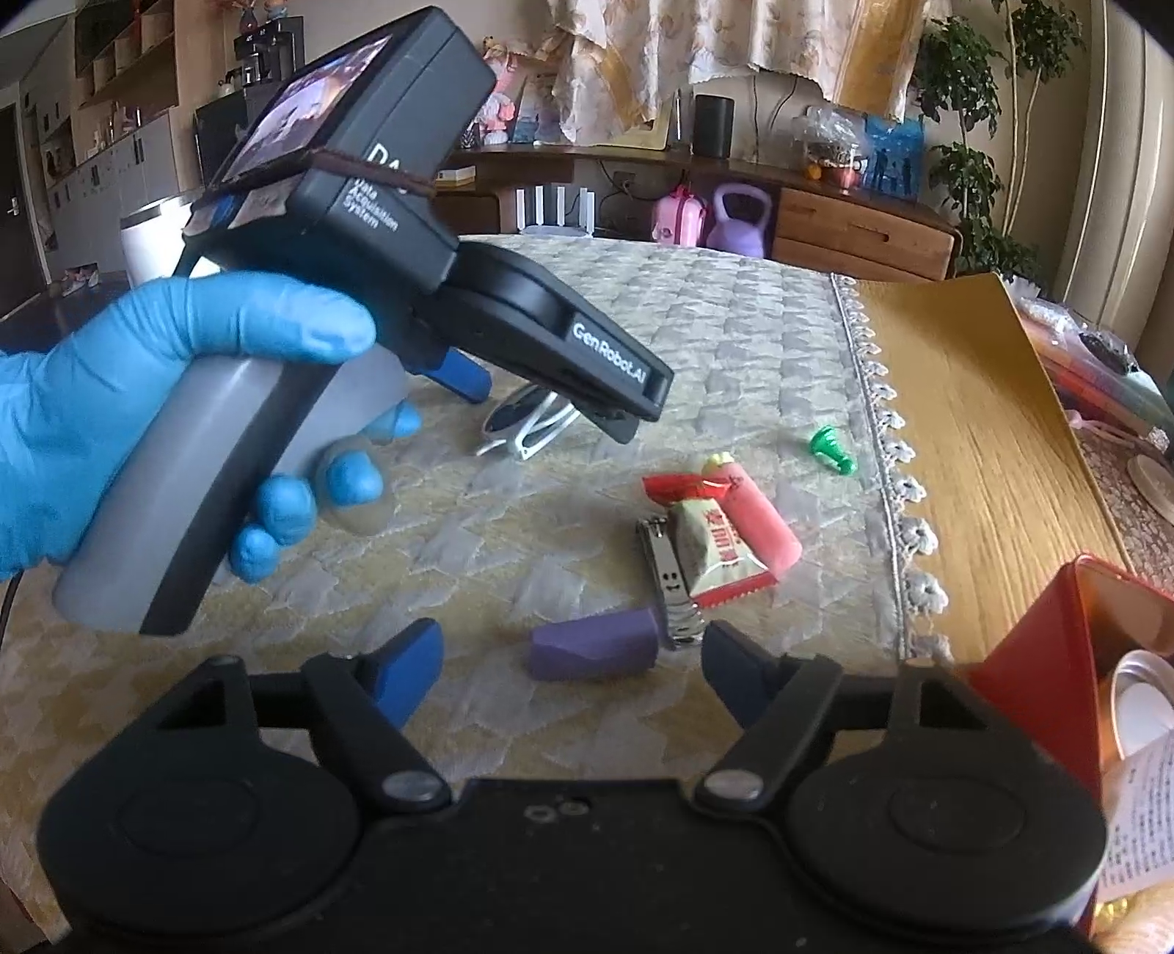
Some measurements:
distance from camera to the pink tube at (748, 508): 20.6 centimeters
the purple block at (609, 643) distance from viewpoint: 15.8 centimeters
